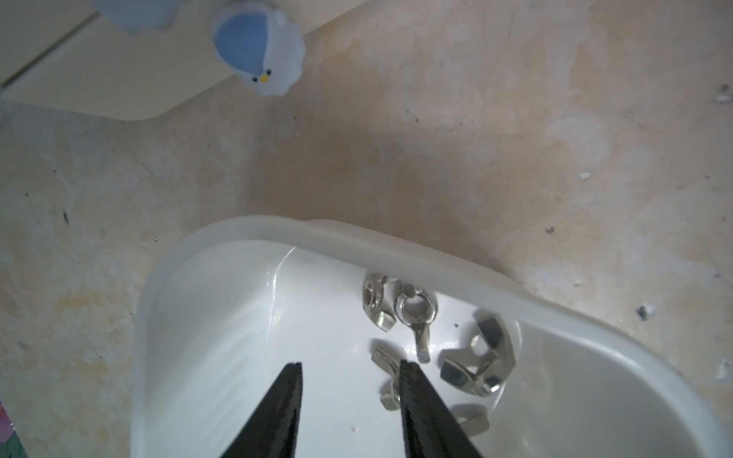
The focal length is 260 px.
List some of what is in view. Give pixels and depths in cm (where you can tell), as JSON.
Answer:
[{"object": "blue knob", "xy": [258, 44], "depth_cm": 8.3}, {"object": "box", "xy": [396, 245]}]

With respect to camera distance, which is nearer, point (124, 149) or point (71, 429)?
point (124, 149)

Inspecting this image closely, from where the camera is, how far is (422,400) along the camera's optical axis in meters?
0.073

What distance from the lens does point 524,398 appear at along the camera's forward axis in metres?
0.124

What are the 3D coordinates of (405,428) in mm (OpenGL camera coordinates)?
(16, -64, -87)

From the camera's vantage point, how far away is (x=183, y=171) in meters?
0.143

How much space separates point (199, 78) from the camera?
0.113m

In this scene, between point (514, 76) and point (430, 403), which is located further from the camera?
point (514, 76)

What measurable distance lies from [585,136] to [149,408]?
0.191 metres

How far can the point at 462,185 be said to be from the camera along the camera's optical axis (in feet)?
0.377

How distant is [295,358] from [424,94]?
146mm

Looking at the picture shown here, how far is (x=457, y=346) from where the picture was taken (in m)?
0.128

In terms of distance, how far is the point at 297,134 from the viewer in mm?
125

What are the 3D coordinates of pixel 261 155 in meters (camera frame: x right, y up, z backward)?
(-0.049, 0.036, -0.131)

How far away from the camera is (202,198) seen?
0.143 meters

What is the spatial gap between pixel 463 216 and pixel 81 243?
237 mm

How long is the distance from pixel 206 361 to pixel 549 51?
0.188 meters

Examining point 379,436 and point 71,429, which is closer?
point 379,436
